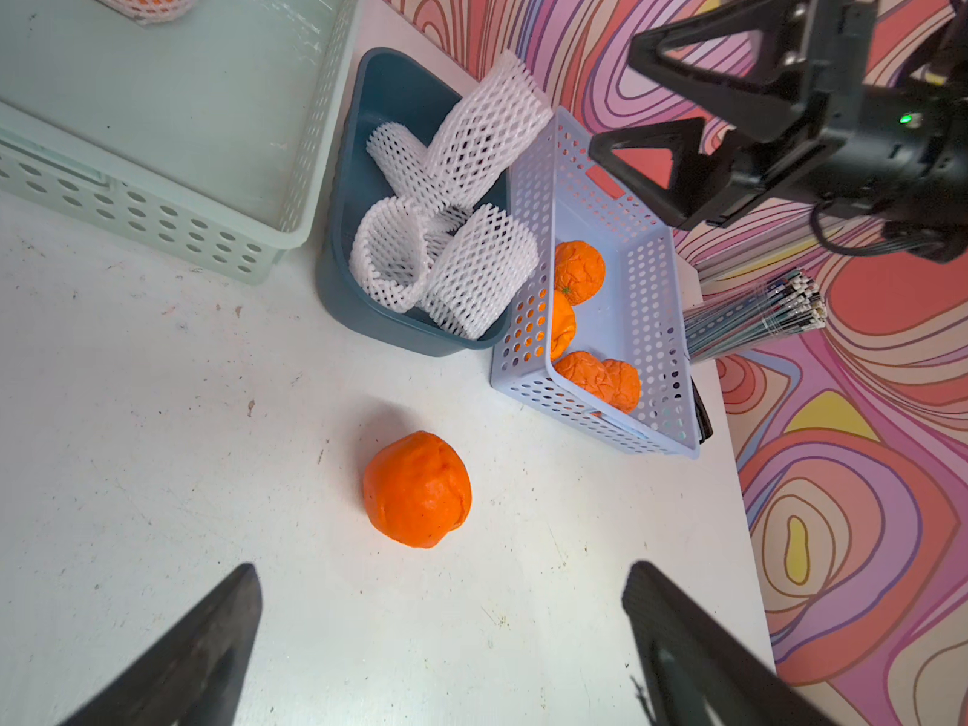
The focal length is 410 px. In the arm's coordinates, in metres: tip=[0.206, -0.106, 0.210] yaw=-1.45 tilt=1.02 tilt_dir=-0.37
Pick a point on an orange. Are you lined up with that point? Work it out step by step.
Orange: at (418, 495)
Spot straight below the gripper: (238, 553)
Gap right in the picture ≈ 0.087 m
Gap up in the picture ≈ 0.031 m
Picture right, in the arm's axes = (cos(yaw), sin(yaw)) = (cos(-1.45), sin(-1.45)) = (0.121, -0.993)
Picture up, in the arm's axes = (-sin(yaw), cos(yaw)) = (0.993, 0.121)
Move = gap right × picture right + gap up × picture up = 0.087 × (0.121, -0.993) + 0.031 × (0.993, 0.121) = (0.041, -0.083) m
Goal = tip + move = (0.206, -0.106) + (0.041, -0.083) = (0.247, -0.189) m
Distance to move = √(0.041² + (-0.083)²) = 0.093 m
Lined up (within 0.02 m)? 0.093 ≥ 0.02, so no
